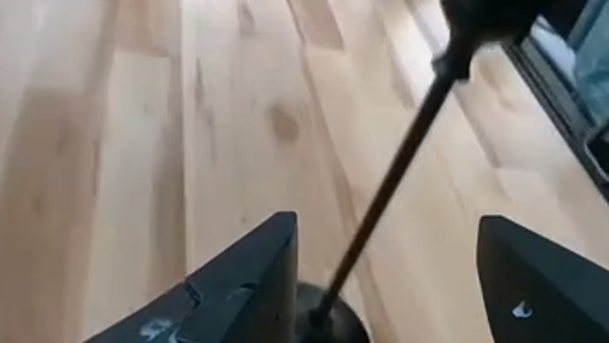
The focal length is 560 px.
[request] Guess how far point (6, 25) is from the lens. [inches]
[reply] 14.5 in
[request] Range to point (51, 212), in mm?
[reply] 283 mm
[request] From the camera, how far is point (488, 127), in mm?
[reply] 453 mm
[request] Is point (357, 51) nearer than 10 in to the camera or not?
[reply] no
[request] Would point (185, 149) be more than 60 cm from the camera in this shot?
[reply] no
